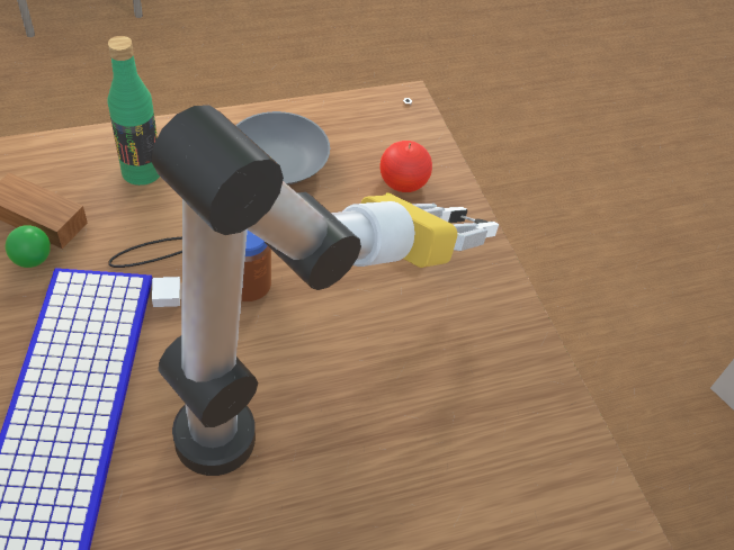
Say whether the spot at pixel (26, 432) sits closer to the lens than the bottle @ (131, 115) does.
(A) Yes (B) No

(A) Yes

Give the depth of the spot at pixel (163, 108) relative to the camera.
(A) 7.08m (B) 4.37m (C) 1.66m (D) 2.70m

(D) 2.70m

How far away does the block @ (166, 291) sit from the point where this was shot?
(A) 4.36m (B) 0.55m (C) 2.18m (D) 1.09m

(D) 1.09m

